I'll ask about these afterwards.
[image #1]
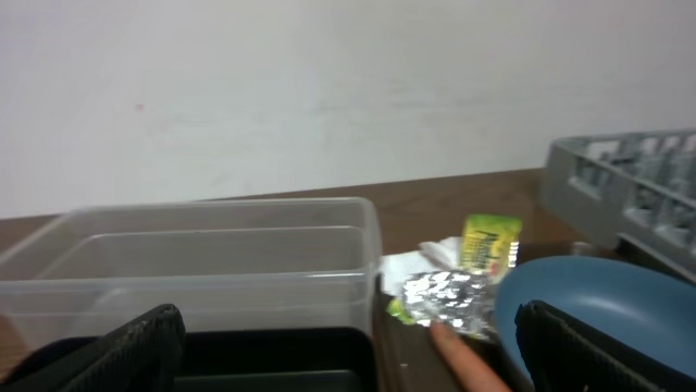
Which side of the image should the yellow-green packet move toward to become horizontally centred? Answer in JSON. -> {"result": "left"}
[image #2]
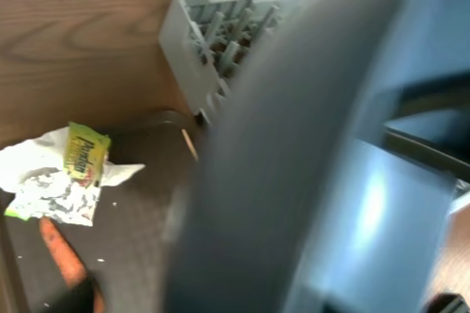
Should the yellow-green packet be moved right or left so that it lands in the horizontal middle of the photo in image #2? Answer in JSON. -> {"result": "right"}
